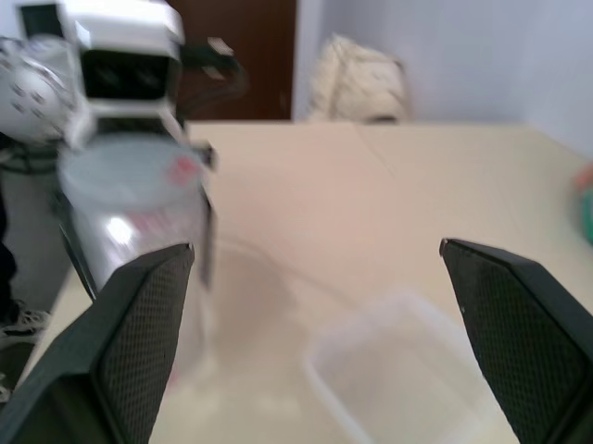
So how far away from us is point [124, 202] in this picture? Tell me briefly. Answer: Point [124, 202] appears at a camera distance of 12.4 centimetres.
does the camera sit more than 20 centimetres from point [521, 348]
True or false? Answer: False.
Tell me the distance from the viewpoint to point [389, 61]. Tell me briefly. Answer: Seen from the camera, point [389, 61] lies at a depth of 100.5 centimetres.
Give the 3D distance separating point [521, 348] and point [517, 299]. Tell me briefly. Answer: A straight line from point [521, 348] to point [517, 299] would be 0.9 centimetres long.
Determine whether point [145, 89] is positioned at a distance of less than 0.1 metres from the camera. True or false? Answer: False.
